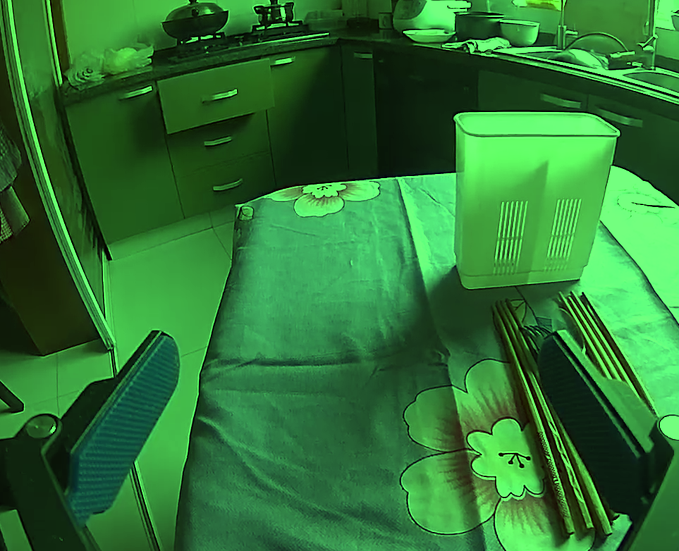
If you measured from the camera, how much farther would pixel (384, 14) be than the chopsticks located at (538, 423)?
Approx. 179.0 centimetres.
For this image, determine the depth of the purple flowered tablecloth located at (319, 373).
Approx. 34.1 centimetres.
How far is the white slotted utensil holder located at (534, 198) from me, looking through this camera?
Approx. 33.8 centimetres.
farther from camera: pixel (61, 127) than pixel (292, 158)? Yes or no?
No.
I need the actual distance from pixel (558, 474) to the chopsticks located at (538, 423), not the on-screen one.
Approx. 4.4 centimetres.
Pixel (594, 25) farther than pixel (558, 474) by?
Approx. 91.3 centimetres.
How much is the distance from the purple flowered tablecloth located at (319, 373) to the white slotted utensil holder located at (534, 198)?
Approx. 22.9 centimetres.
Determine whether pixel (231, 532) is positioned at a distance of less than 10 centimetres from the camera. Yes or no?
No.
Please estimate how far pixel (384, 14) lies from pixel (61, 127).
Approx. 175.4 centimetres.
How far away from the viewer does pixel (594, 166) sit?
Approx. 31.6 centimetres.
